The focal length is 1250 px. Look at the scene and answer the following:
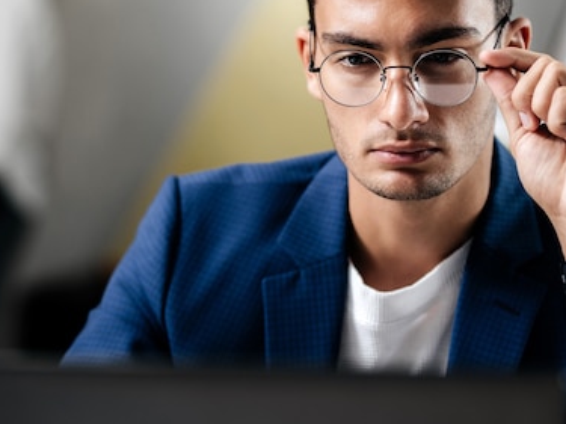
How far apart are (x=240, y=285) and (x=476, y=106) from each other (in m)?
0.28

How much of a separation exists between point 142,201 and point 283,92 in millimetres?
1703

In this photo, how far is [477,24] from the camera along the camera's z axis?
1.12m

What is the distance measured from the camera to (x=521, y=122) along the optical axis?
114 cm

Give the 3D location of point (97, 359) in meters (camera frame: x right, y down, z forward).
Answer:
(-0.18, 0.14, 1.19)

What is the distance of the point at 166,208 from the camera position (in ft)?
4.10

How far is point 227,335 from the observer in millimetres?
1188

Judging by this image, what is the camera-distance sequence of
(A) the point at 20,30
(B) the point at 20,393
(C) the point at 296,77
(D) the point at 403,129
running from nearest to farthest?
(B) the point at 20,393 → (D) the point at 403,129 → (C) the point at 296,77 → (A) the point at 20,30

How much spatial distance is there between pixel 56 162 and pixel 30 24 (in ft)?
2.25

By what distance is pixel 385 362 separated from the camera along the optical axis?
1142 millimetres

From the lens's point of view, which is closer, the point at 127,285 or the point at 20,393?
the point at 20,393

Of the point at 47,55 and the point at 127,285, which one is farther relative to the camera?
the point at 47,55

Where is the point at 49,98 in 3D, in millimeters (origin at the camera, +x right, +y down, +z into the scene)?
(-645, -312, 3425)

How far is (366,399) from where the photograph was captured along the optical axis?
713 millimetres

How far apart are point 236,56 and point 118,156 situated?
1.72 feet

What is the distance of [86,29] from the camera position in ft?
12.5

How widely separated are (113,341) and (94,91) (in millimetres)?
2720

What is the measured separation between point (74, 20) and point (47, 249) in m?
0.71

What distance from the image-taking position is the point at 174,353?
3.95ft

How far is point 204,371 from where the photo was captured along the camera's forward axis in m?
0.73

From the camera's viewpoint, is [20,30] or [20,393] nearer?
[20,393]

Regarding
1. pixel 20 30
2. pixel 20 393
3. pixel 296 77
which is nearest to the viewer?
pixel 20 393

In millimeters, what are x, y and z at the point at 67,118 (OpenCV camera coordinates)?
(-669, -290, 3851)
